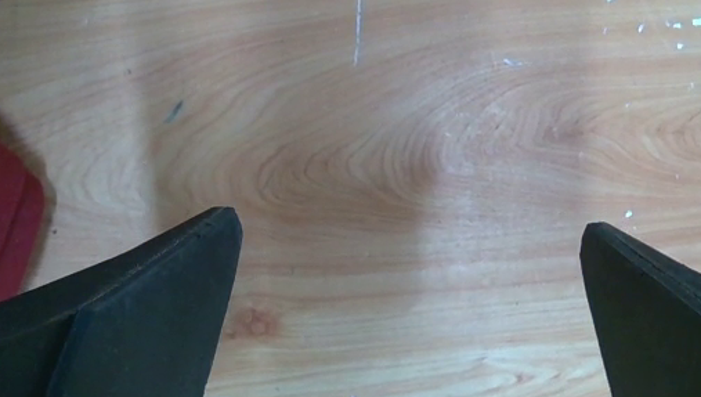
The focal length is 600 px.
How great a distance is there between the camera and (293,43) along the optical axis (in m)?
0.196

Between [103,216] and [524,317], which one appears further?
[524,317]

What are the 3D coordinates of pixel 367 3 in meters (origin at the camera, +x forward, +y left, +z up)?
(0.196, -0.006, 0.065)

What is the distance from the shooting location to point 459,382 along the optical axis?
22.4cm

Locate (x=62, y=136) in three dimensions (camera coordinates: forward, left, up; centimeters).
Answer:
(19.2, 8.8, 2.0)

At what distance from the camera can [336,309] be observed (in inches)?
8.40

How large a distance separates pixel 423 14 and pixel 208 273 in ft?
0.379

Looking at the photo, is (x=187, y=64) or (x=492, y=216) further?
(x=492, y=216)

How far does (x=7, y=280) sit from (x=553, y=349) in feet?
0.610

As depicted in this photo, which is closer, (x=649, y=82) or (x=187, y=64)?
(x=187, y=64)

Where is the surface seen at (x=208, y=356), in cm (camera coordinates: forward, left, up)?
(13.7, 3.1, -3.4)

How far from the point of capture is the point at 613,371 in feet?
0.403

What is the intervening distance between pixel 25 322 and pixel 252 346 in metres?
0.133

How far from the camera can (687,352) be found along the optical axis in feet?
0.292

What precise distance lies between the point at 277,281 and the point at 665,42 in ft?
0.551

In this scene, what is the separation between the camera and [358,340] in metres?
0.216

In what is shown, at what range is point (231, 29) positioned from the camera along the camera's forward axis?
192mm

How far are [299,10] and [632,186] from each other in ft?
0.458

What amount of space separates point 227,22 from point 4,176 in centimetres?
7.8

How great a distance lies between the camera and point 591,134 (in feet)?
0.702

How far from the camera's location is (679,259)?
0.746ft
